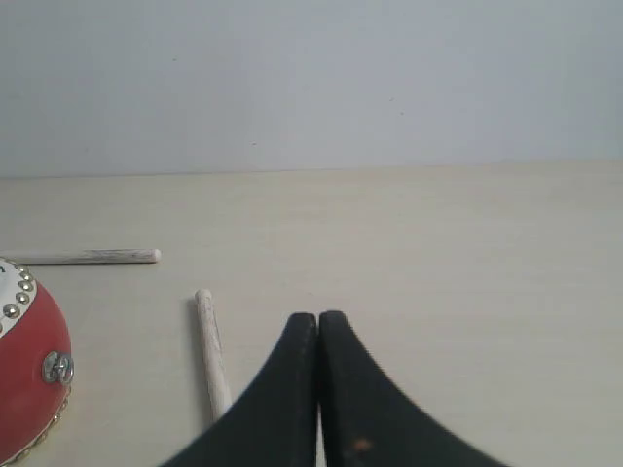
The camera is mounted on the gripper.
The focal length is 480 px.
Question: Rotate the picture so its left edge becomes the top. Is the drumstick at (211, 348) now below or above the red drum at (28, 384)?
Answer: below

Question: Scanning the image column by column from right to left, which do you reach first, the drumstick at (211, 348) or the red drum at (28, 384)?
Answer: the drumstick

